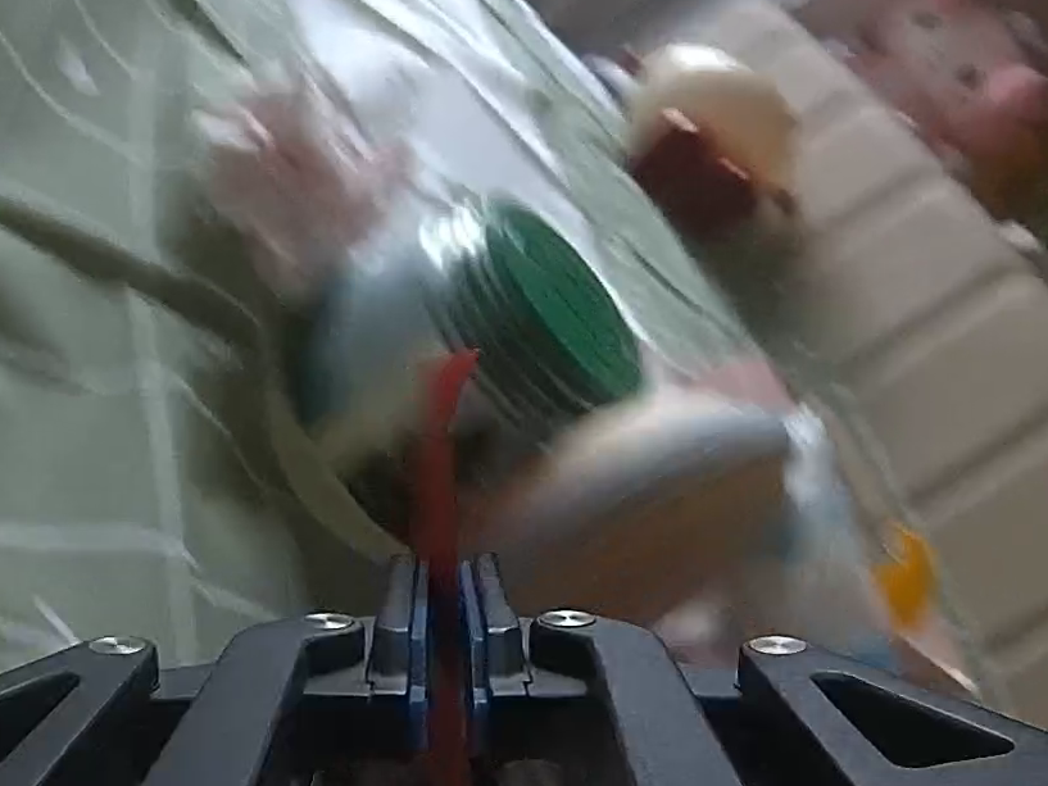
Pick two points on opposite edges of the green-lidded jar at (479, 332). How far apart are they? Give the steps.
Actual span ~ 8.6 cm
Edge pixels: (305, 430), (592, 270)
Span in pixels = sqrt((592 - 305)**2 + (430 - 270)**2) = 329 px
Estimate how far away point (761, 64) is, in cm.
137.5
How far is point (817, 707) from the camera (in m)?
0.077
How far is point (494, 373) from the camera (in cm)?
21.8
